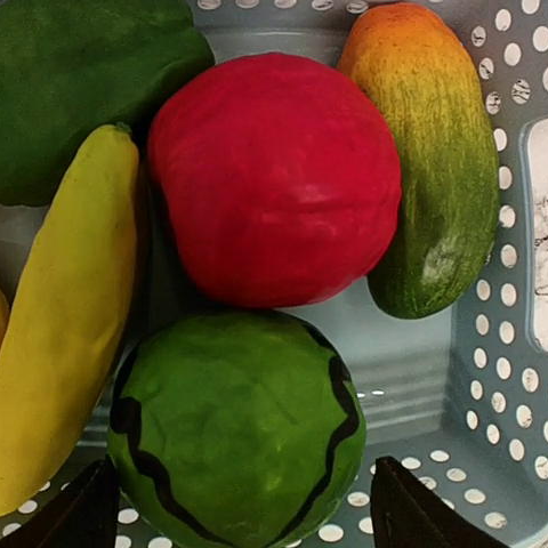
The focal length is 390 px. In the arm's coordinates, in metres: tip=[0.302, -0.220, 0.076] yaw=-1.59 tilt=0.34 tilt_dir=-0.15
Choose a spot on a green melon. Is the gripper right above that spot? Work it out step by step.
Green melon: pixel (236, 436)
Spot straight below the gripper: (243, 482)
Error right in the picture ~ -0.001 m
Error up in the picture ~ 0.021 m
Picture right, in the arm's axes = (cos(yaw), sin(yaw)) = (cos(-1.59), sin(-1.59)) = (-0.019, -1.000)
Picture up, in the arm's axes = (-sin(yaw), cos(yaw)) = (1.000, -0.019)
Move = error right * picture right + error up * picture up = -0.001 * (-0.019, -1.000) + 0.021 * (1.000, -0.019) = (0.021, 0.001) m
New position = tip + move = (0.302, -0.220) + (0.021, 0.001) = (0.323, -0.219) m
Length of the move = sqrt(0.021**2 + 0.001**2) = 0.021 m
Lined up (within 0.02 m)? 0.021 >= 0.02, so no
